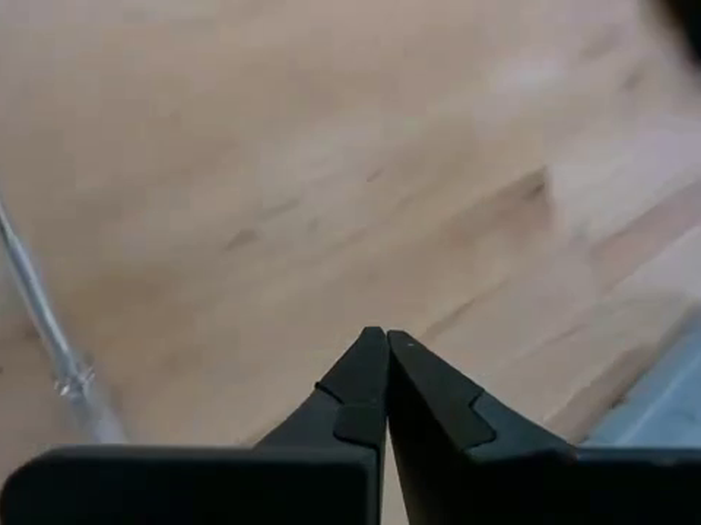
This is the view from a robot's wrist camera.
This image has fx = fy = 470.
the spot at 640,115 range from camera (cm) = 31.9
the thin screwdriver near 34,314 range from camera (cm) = 14.7
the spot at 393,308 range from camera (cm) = 21.9
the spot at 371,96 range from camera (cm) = 21.0
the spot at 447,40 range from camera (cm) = 23.2
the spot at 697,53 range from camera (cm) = 34.6
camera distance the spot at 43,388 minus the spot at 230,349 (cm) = -3.2
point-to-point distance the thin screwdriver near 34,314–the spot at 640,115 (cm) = 35.9
